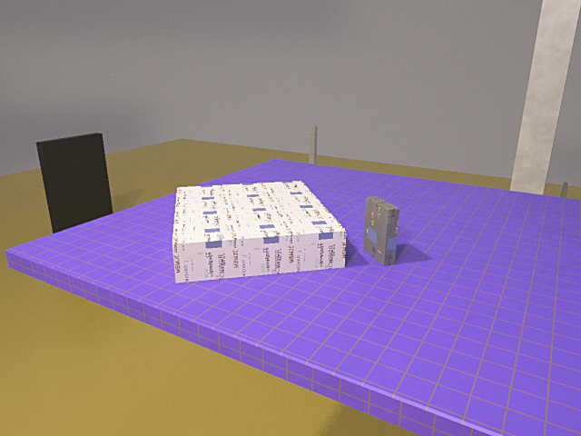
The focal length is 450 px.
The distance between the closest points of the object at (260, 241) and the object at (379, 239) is 4.5 centimeters.
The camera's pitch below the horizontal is 20°.
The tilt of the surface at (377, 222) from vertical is 0°.
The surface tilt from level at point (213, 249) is 90°.
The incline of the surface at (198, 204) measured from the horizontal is 0°.
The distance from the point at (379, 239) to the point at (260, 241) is 16.3 centimeters.
